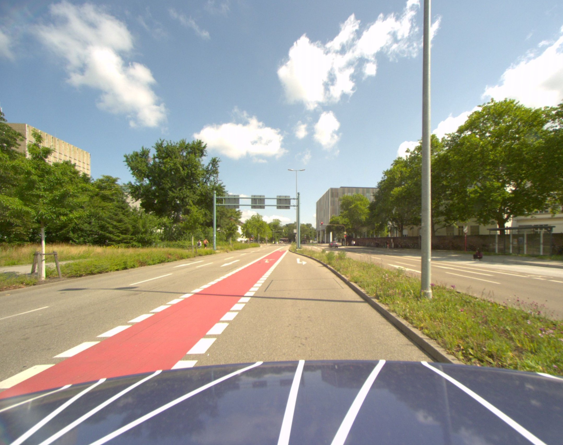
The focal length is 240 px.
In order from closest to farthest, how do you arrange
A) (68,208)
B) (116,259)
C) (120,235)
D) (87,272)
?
(68,208), (87,272), (116,259), (120,235)

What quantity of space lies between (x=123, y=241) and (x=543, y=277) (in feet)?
121

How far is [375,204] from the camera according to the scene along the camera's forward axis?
45.9 m

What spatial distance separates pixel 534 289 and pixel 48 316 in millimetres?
14222

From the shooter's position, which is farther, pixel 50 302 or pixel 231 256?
pixel 231 256

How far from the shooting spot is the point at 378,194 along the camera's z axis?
4628 cm

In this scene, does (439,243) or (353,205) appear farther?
(353,205)

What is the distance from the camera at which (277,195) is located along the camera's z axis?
31650 mm

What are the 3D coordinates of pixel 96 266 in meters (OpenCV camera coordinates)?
(-9.01, 2.23, 12.51)

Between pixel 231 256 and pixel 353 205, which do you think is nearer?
pixel 231 256

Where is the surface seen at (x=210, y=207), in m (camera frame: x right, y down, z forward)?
(-12.25, -2.52, 43.57)

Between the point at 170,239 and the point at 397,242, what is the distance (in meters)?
41.7

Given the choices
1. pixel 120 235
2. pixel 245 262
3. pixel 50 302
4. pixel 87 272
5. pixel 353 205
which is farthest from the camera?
pixel 353 205

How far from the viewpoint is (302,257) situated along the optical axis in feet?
69.4

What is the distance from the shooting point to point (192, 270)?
47.6 ft

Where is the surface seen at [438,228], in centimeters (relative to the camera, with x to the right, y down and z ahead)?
(2573, 98, 3662)

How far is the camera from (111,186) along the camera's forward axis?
37999mm

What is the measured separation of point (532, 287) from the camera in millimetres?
7539

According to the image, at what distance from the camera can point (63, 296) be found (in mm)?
8524

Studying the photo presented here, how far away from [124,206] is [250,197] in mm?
15159

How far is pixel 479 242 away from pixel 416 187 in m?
10.9

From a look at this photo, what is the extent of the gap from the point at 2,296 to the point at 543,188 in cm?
3520

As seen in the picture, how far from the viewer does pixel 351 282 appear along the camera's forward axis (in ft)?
25.9
